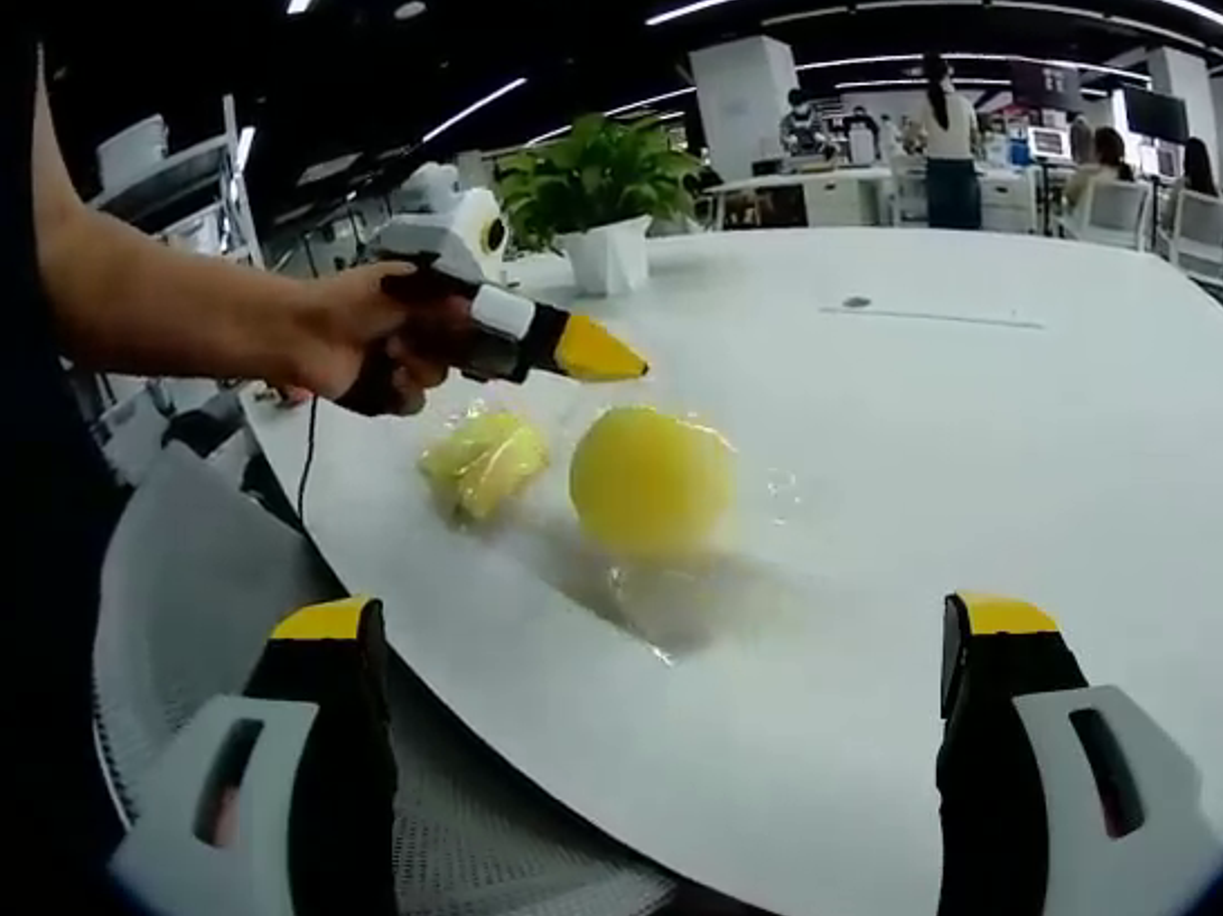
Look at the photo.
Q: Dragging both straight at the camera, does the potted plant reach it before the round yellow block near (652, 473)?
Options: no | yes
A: no
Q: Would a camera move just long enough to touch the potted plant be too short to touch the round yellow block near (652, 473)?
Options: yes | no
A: no
